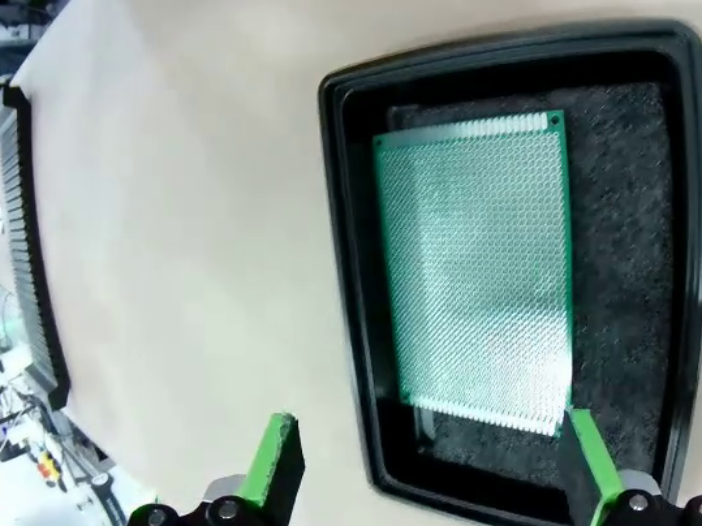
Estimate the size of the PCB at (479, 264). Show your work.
True size ≈ 12.1 cm
Edge pixels: (467, 121), (494, 425)
Size in the image = √((494 − 467)² + (425 − 121)²) = 305 px
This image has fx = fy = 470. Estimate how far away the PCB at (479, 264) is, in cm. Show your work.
Depth = focal length × true size ÷ size in the image = 470 × 12.1 ÷ 305 = 18.6 cm
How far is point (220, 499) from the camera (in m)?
0.09
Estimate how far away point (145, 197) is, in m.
0.31
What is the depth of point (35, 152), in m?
0.46
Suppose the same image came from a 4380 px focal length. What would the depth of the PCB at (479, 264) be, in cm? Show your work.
Depth = focal length × true size ÷ size in the image = 4380 × 12.1 ÷ 305 = 173.8 cm
